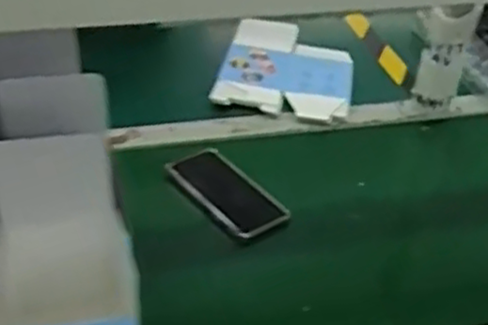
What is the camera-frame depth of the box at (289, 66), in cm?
119.2
